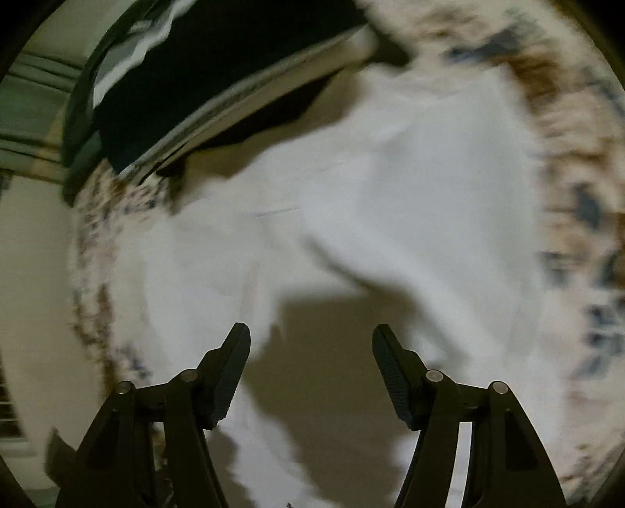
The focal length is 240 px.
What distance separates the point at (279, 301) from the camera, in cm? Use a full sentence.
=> The point at (279, 301) sits 18.7 cm from the camera.
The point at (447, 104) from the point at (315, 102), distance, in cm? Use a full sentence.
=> The segment joining the point at (447, 104) and the point at (315, 102) has a length of 11.5 cm.
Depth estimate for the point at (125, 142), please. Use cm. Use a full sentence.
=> The estimated depth of the point at (125, 142) from the camera is 13.6 cm.
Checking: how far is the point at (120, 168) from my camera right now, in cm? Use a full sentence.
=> Seen from the camera, the point at (120, 168) lies at a depth of 15.2 cm.
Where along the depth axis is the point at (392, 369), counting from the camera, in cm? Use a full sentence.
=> The depth of the point at (392, 369) is 8.5 cm.
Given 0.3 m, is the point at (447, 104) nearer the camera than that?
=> Yep.
